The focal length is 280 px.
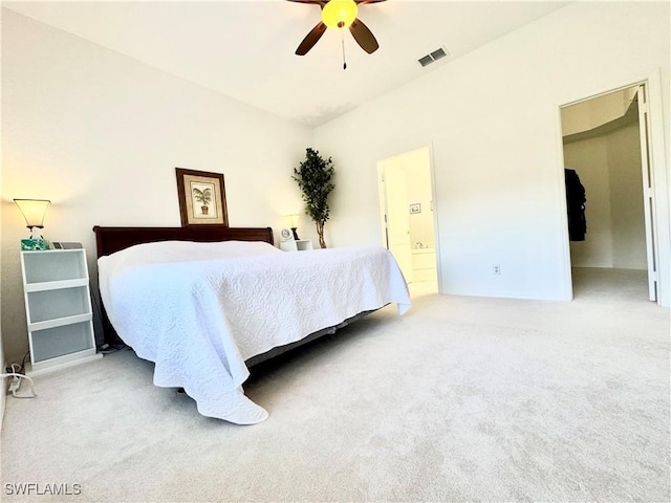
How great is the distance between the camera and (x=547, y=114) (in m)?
2.85

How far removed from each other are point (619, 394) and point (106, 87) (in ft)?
14.4

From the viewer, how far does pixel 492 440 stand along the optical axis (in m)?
1.01

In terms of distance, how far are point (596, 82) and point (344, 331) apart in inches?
130

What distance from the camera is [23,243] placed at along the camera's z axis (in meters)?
2.05

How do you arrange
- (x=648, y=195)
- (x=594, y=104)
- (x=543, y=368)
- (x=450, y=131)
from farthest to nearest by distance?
1. (x=594, y=104)
2. (x=450, y=131)
3. (x=648, y=195)
4. (x=543, y=368)

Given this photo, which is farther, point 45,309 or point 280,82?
point 280,82

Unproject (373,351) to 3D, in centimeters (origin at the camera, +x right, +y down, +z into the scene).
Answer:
(26, 69, 192)

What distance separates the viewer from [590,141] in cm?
506

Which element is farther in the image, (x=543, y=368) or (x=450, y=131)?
(x=450, y=131)

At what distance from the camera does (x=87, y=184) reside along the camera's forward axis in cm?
257

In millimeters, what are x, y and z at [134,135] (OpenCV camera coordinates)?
(-2069, -1194, 2867)

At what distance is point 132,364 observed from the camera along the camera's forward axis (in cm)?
205

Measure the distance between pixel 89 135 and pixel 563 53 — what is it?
4.62 metres

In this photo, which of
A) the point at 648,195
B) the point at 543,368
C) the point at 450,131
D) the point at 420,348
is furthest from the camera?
the point at 450,131

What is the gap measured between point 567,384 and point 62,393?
2.72 m

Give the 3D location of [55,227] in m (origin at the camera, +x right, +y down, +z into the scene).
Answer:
(-2.40, -0.20, 2.38)

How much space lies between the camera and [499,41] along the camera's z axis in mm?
3059

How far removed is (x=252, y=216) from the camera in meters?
3.92

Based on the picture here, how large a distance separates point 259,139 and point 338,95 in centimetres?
129

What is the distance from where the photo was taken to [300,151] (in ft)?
15.3

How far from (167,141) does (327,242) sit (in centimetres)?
272

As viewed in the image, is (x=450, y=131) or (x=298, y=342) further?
(x=450, y=131)
